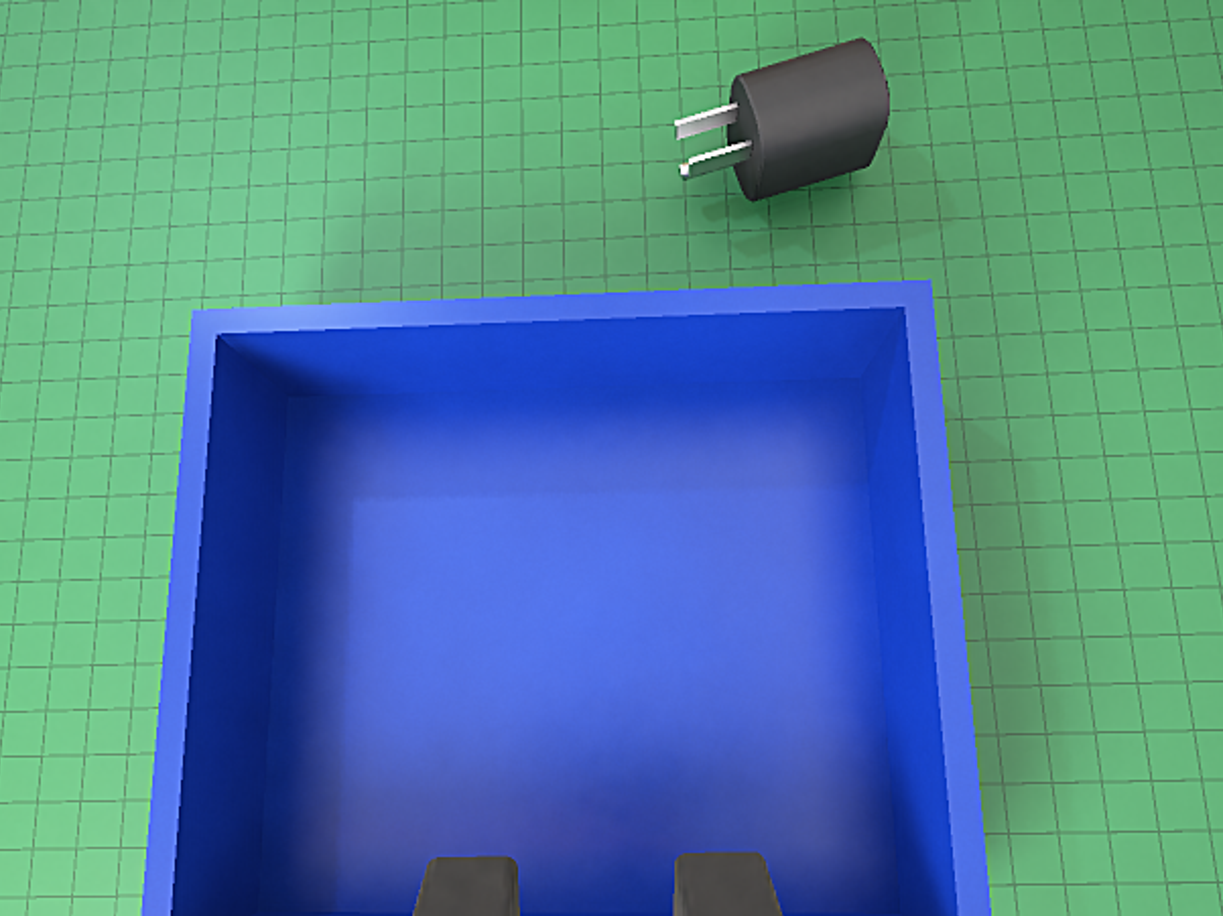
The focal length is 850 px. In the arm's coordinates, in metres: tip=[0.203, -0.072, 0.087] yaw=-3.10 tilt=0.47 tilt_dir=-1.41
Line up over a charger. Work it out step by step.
Charger: at (797, 120)
Spot straight below the gripper: (623, 794)
Gap right in the image ≈ 0.053 m
Gap up in the image ≈ 0.180 m
Image right, in the arm's axes = (cos(yaw), sin(yaw)) = (cos(-3.10), sin(-3.10)) = (-0.999, -0.042)
Image up, in the arm's axes = (-sin(yaw), cos(yaw)) = (0.042, -0.999)
Move = gap right × image right + gap up × image up = 0.053 × (-0.999, -0.042) + 0.180 × (0.042, -0.999) = (-0.045, -0.182) m
Target = tip + move = (0.203, -0.072) + (-0.045, -0.182) = (0.158, -0.254) m
Length of the move = √((-0.045)² + (-0.182)²) = 0.187 m
Lined up before the move (within 0.02 m)? 0.187 ≥ 0.02, so no
